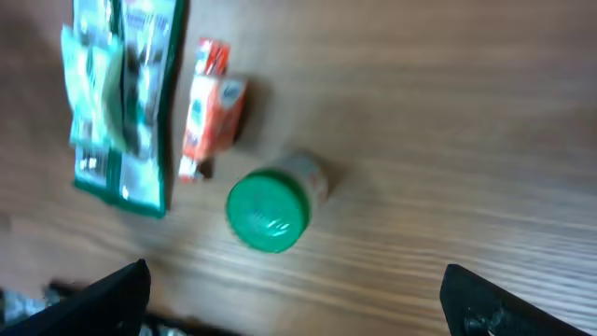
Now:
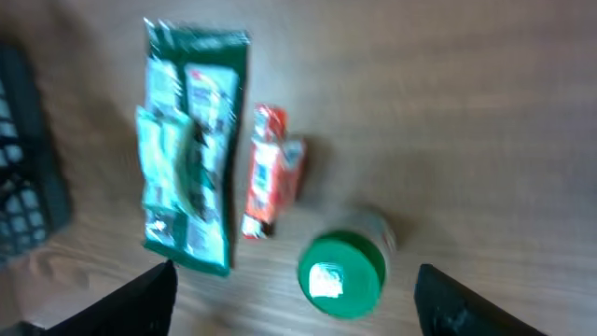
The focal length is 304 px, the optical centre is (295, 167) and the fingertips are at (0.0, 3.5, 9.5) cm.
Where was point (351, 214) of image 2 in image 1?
[285, 157]
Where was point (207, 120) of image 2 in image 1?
[144, 50]
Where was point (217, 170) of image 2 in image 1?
[154, 105]
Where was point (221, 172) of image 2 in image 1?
[157, 107]
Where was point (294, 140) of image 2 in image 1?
[235, 78]
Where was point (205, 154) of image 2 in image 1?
[141, 87]
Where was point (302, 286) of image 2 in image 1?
[229, 221]
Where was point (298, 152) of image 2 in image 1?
[237, 90]
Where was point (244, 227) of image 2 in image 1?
[181, 168]
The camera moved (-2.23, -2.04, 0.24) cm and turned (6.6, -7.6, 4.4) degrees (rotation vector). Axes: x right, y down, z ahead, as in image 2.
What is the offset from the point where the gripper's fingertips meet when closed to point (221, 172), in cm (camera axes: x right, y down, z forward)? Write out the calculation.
In image 1: (157, 107)
Lens distortion: small
Without the rotation = (157, 107) rotated by (-6.6, 7.6, -4.4) degrees = (202, 153)
Parallax in x = 202 - 221 = -19 px
Pixels from centre = 202 - 295 = -93 px
Depth = (focal length * move right - pixels from centre * move ahead) / parallax = (304 * (-2.23) - (-93) * 0.24) / (-19) = (-677.92 - (-22.32)) / (-19) = -655.6 / (-19) = 34.5 cm
Right of the camera = (x - centre x) * depth / focal length = (221 - 295) * 34.5 / 304 = -8.4 cm
Down from the camera = (y - centre y) * depth / focal length = (172 - 167) * 34.5 / 304 = 0.6 cm
Offset = (right, down, depth) - fingertips = (-8.4, 0.6, 34.5) - (0.0, 3.5, 9.5) = (-8.4, -2.9, 25.0) cm
Is that point where the fingertips would close? no
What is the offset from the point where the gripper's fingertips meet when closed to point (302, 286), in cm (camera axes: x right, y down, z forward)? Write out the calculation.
In image 1: (229, 221)
Lens distortion: small
Without the rotation = (229, 221) rotated by (-6.6, 7.6, -4.4) degrees = (275, 260)
Parallax in x = 275 - 302 = -27 px
Pixels from centre = 275 - 295 = -20 px
Depth = (focal length * move right - pixels from centre * move ahead) / parallax = (304 * (-2.23) - (-20) * 0.24) / (-27) = (-677.92 - (-4.8)) / (-27) = -673.12 / (-27) = 24.9 cm
Right of the camera = (x - centre x) * depth / focal length = (302 - 295) * 24.9 / 304 = 0.6 cm
Down from the camera = (y - centre y) * depth / focal length = (286 - 167) * 24.9 / 304 = 9.7 cm
Offset = (right, down, depth) - fingertips = (0.6, 9.7, 24.9) - (0.0, 3.5, 9.5) = (0.6, 6.2, 15.4) cm
Is that point where the fingertips would close? no
